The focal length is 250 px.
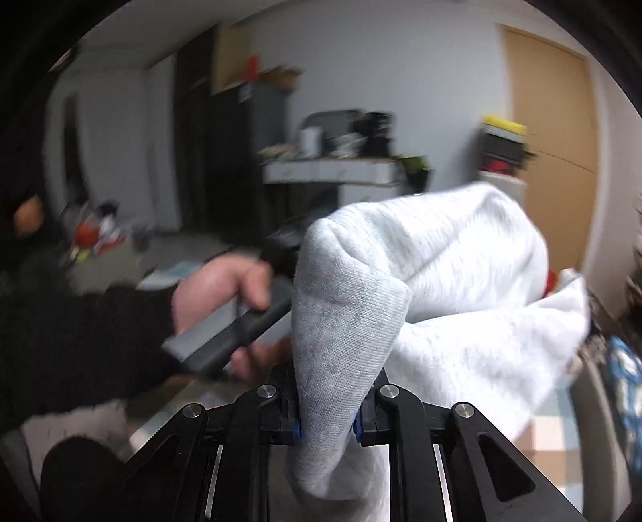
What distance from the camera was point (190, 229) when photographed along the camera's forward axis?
2.320m

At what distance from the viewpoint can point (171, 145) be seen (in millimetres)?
1927

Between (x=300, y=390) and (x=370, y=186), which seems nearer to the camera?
(x=300, y=390)

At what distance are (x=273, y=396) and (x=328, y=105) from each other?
207.1 centimetres

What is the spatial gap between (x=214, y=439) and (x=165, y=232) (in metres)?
3.102

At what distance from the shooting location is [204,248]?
2.023m

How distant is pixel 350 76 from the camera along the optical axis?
144.5 cm

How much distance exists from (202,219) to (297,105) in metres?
1.385

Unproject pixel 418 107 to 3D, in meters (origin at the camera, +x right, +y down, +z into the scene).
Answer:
(0.672, -1.204, 1.388)

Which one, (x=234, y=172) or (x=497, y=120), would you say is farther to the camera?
(x=234, y=172)

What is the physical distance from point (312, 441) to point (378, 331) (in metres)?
0.044

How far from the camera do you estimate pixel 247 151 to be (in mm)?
1575

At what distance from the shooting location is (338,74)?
1.461 metres

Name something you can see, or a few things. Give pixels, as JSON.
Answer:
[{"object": "sweatshirt", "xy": [434, 282]}, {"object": "wooden door", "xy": [549, 140]}]

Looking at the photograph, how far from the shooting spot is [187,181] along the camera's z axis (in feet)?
6.685

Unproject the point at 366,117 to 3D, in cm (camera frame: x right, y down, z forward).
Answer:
(26.1, -100.2, 132.3)

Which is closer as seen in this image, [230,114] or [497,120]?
[497,120]

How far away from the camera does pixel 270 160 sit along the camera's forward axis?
159.8cm
